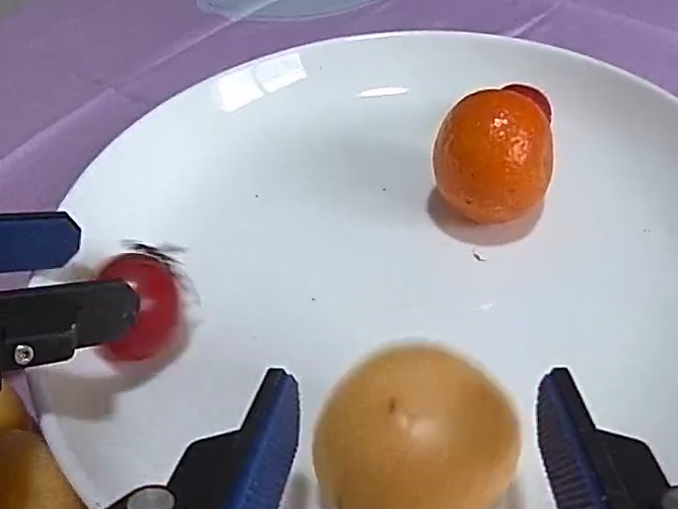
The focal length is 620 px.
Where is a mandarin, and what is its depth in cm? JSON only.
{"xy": [492, 155], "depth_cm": 20.7}
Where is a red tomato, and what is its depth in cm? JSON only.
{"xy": [149, 313], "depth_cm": 16.8}
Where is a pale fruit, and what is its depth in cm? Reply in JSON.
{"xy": [414, 456], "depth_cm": 12.3}
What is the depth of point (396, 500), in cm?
12.3
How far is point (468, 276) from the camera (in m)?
0.21
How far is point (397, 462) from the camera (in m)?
0.12
